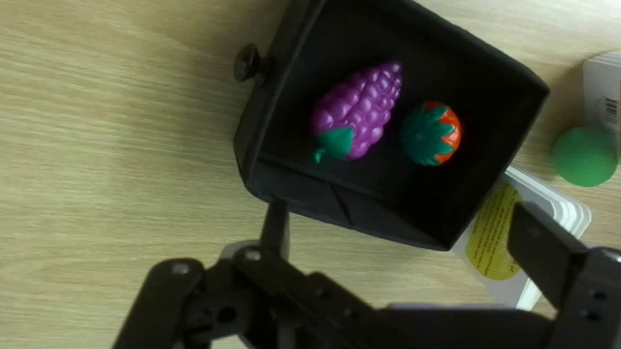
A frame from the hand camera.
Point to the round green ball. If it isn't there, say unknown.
(585, 155)

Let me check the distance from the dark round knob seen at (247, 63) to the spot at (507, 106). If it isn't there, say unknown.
189 mm.

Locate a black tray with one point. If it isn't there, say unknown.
(304, 192)

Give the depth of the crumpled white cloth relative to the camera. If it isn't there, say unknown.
unknown

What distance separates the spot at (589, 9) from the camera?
314 mm.

